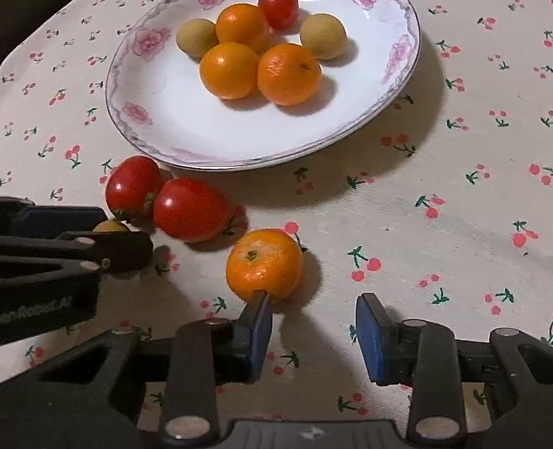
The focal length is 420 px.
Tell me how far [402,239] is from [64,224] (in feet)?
0.536

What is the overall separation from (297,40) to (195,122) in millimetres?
85

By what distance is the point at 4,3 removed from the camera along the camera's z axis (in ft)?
1.039

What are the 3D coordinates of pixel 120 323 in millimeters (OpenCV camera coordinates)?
(-79, 50, 200)

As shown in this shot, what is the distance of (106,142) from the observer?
0.833 ft

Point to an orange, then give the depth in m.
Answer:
(263, 265), 0.174 m

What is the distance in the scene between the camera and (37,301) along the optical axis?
0.112 m

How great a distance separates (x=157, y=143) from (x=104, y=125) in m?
0.077

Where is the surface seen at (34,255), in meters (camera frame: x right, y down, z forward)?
(-0.085, 0.012, 0.131)

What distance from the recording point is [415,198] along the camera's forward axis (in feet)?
0.640

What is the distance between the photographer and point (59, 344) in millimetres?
201

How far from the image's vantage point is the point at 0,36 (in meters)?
0.331

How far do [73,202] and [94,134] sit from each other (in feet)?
0.164

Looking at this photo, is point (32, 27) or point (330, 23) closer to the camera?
point (330, 23)

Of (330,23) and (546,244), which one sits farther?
(330,23)

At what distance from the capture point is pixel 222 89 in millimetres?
223

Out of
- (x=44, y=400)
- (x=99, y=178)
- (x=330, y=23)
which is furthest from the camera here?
(x=99, y=178)

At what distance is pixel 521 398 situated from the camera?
59mm
